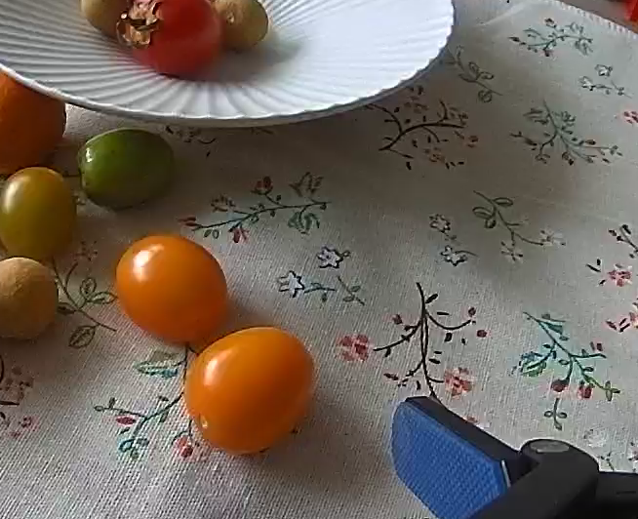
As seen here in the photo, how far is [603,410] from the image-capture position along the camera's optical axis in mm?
227

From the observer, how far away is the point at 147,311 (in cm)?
20.6

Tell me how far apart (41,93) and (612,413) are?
0.739 ft

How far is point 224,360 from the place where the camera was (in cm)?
18.7

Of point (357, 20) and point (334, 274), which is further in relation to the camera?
point (357, 20)

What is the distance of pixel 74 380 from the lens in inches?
7.99

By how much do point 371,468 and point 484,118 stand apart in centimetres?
17.5

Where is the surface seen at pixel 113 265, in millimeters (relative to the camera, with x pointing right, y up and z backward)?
(-67, -2, -233)

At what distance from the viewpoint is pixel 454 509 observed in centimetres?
11.4

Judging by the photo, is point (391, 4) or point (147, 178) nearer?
point (147, 178)

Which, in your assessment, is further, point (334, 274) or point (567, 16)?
point (567, 16)

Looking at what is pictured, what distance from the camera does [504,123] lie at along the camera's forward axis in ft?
1.033

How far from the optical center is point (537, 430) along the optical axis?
221 millimetres

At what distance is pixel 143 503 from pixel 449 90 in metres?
0.223

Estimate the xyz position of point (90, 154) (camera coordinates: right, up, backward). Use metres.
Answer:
(-0.077, 0.036, -0.235)

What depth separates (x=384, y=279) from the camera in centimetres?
24.5

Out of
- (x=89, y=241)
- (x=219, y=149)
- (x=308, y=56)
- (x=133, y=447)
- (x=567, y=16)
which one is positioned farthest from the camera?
(x=567, y=16)

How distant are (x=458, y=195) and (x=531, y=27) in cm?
14.5

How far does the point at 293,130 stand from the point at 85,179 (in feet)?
0.287

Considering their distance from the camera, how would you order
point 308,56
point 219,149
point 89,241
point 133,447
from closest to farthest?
point 133,447
point 89,241
point 219,149
point 308,56

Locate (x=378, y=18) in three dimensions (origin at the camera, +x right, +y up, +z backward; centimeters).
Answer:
(2.8, 10.2, -30.1)

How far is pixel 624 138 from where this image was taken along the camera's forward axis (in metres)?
0.328

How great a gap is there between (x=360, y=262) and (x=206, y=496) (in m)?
0.096
